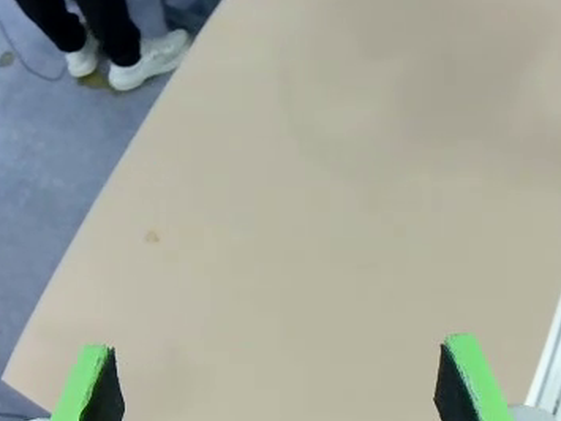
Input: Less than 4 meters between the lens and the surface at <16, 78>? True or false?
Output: true
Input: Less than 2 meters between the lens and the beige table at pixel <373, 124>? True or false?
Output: true
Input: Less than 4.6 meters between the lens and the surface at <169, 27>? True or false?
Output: true
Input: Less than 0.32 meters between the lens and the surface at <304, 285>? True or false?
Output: false
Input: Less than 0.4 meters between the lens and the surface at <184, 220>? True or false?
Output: false
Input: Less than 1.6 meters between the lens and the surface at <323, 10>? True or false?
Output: true
